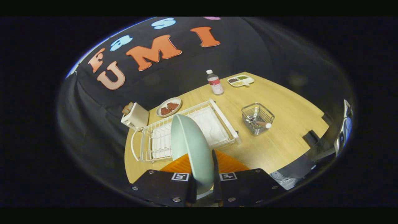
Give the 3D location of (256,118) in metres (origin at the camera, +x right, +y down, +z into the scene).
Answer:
(0.210, 0.009, 0.349)

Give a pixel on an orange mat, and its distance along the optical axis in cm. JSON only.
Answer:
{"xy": [228, 163], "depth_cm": 9.6}

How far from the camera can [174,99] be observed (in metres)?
0.688

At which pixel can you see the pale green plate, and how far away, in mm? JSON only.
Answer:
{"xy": [190, 149], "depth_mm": 93}

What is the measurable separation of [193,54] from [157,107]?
1.719 ft

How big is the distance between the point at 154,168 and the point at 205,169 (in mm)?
414

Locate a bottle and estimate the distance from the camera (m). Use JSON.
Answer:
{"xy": [215, 82], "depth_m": 0.489}

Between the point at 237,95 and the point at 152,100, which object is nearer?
the point at 237,95

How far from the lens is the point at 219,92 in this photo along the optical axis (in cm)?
54.0

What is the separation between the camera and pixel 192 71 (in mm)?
669

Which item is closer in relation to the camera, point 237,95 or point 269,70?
point 237,95

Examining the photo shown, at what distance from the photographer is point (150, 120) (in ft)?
2.105

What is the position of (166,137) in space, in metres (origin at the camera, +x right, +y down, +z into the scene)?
(-0.168, 0.120, 0.473)

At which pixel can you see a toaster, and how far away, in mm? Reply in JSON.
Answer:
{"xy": [135, 116], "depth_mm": 531}

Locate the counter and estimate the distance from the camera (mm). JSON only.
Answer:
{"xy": [279, 146], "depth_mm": 260}

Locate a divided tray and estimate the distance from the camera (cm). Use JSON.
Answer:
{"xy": [240, 80], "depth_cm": 56.2}

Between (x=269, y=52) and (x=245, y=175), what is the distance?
3.362 ft

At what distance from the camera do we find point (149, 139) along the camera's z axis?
50.9 cm

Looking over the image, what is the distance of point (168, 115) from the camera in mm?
584

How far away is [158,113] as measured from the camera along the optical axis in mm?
629

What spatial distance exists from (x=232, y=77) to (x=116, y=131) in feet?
4.071

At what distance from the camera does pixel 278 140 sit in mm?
277

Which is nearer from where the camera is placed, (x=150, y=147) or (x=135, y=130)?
(x=150, y=147)
